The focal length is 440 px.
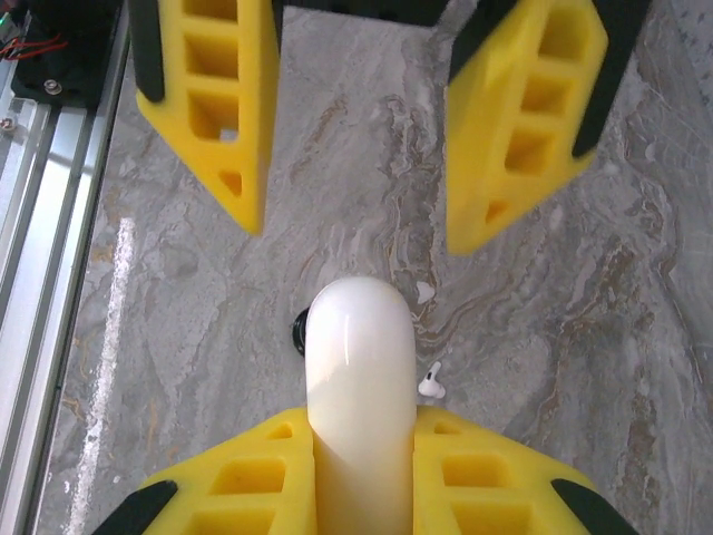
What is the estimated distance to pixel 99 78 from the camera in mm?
411

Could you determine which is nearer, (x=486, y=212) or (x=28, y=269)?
(x=486, y=212)

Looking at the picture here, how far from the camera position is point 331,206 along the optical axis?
0.418 m

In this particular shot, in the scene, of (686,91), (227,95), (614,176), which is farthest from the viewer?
(686,91)

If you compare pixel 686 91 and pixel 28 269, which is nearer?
pixel 28 269

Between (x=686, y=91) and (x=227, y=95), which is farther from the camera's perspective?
(x=686, y=91)

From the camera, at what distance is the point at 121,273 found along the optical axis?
0.359 metres

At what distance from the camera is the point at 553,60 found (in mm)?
93

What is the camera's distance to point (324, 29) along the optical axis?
0.492 m

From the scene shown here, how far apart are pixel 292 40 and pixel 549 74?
45.1 cm

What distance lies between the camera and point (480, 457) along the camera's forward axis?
7.0cm

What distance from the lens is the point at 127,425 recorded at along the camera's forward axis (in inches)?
12.72

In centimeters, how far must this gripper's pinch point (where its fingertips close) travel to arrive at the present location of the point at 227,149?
6.8

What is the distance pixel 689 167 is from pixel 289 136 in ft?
1.606

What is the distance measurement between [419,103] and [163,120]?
1.419ft

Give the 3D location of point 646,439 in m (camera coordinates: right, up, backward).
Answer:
(0.269, -0.160, -0.401)

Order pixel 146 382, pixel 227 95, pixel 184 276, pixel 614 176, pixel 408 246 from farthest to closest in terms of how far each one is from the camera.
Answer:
pixel 614 176
pixel 408 246
pixel 184 276
pixel 146 382
pixel 227 95

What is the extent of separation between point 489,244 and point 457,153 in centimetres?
33.6

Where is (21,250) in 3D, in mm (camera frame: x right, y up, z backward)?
(-273, 14, -350)

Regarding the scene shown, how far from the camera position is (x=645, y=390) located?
0.418 meters

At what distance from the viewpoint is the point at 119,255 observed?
364 millimetres

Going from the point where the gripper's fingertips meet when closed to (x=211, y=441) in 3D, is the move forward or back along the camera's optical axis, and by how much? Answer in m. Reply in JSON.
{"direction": "forward", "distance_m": 0.237}

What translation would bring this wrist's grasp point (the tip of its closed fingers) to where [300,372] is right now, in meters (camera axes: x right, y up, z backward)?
(-0.049, -0.051, -0.267)

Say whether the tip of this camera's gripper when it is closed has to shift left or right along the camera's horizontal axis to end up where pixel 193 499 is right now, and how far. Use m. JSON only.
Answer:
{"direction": "left", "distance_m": 0.024}

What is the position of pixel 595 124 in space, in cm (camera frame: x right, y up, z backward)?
(5.4, 3.3, -9.9)

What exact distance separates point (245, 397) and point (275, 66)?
11.49 inches

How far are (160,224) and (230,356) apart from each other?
0.432 ft
